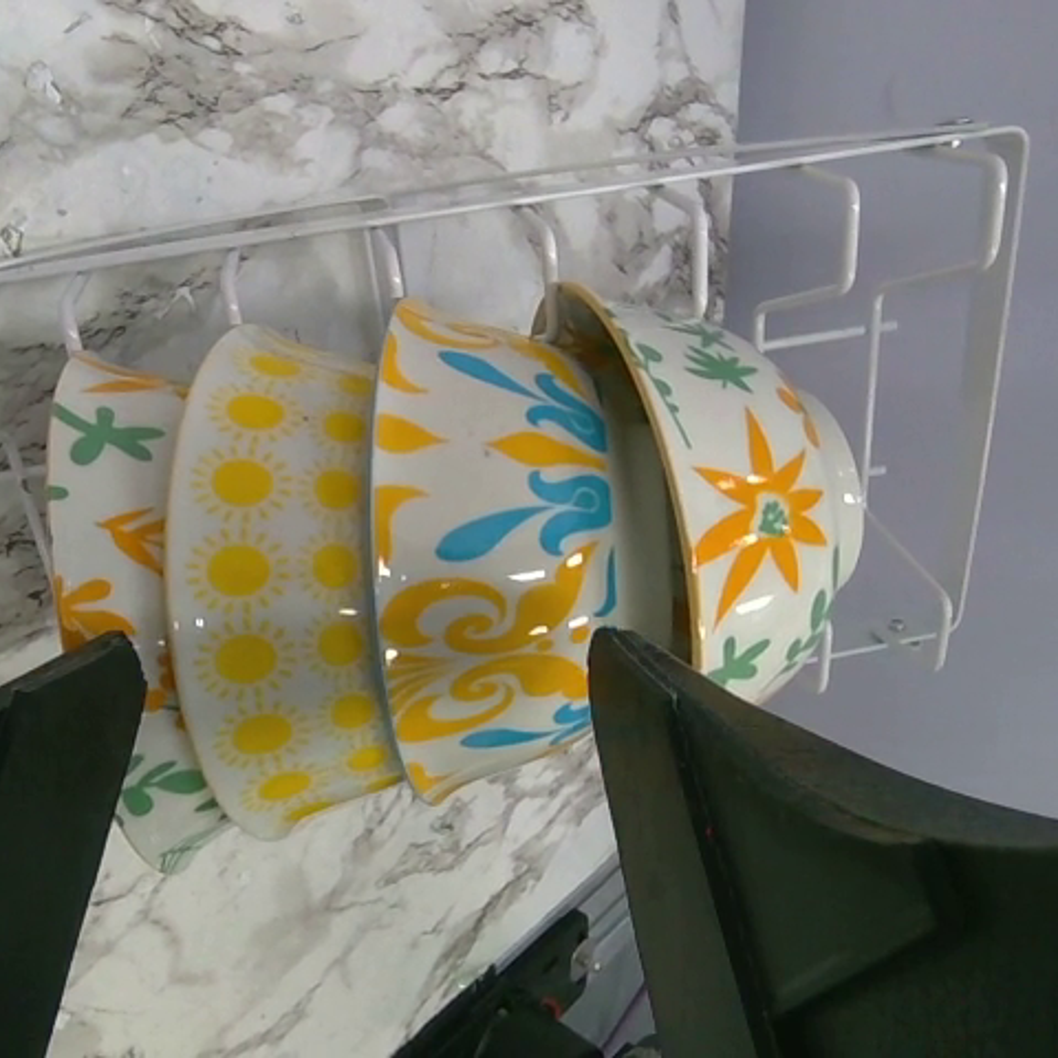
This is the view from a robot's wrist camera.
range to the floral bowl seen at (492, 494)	15.7 cm
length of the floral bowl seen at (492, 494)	9.2 cm
